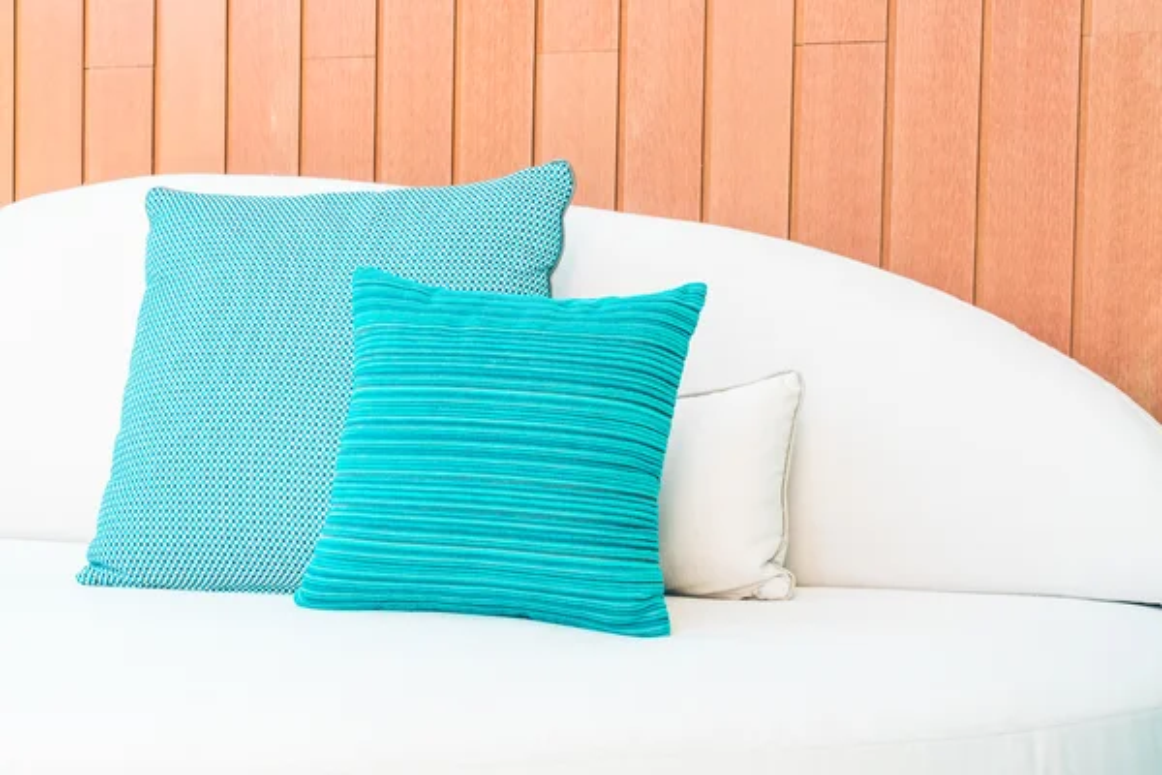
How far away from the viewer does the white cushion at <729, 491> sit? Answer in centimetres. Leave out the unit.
270.7
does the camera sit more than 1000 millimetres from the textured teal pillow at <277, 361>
yes
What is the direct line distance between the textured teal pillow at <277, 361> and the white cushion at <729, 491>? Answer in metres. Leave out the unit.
0.610
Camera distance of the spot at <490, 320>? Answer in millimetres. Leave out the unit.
2582
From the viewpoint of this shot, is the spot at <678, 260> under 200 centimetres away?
no
